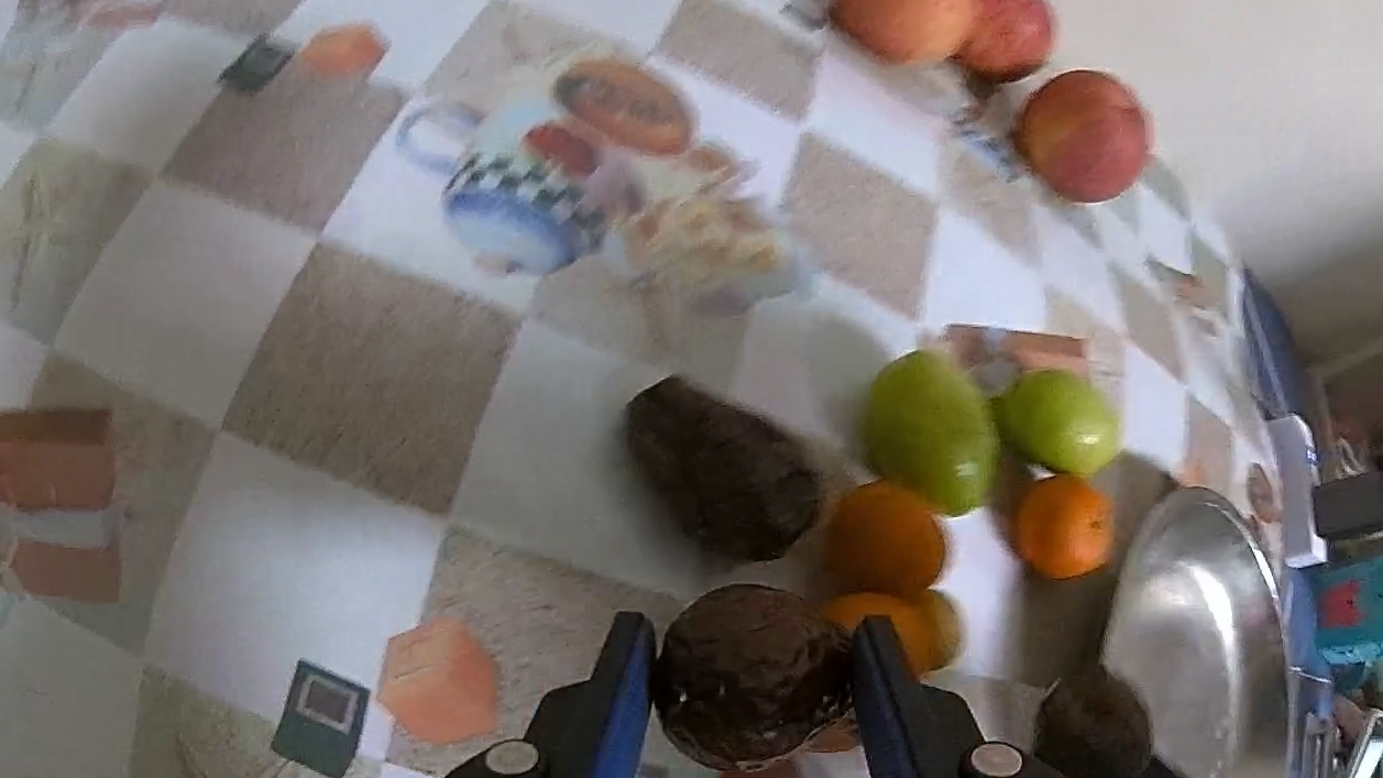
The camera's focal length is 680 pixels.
1. If this photo were rotated 90 degrees clockwise, would the small orange fruit at (1060, 521) be above or below the wrinkled dark-brown fruit at (735, 480)?
Below.
2. Suppose the steel bowl at (1194, 634) and a cup placed at the exact middle of the image trade positions. Which way does the steel bowl at (1194, 634) travel, right or left?
Left.
3. If a pan meant to centre the steel bowl at (1194, 634) went the wrong way, which edge of the view would the steel bowl at (1194, 634) drift toward, left or right?
Right.
4. Is the small orange fruit at (1060, 521)'s center x pixel coordinate less than the wrinkled dark-brown fruit at (735, 480)'s?
No.
